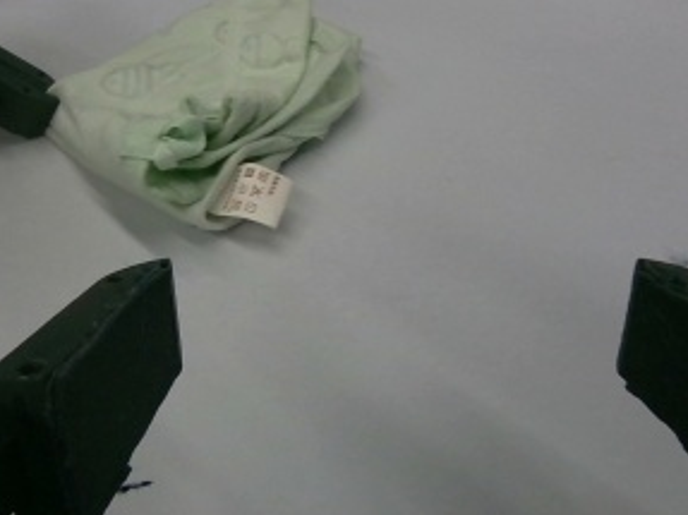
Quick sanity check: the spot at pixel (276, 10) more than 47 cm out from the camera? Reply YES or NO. NO
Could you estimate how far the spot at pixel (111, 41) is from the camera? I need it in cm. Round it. 28
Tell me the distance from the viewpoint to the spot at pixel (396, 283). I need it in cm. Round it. 16
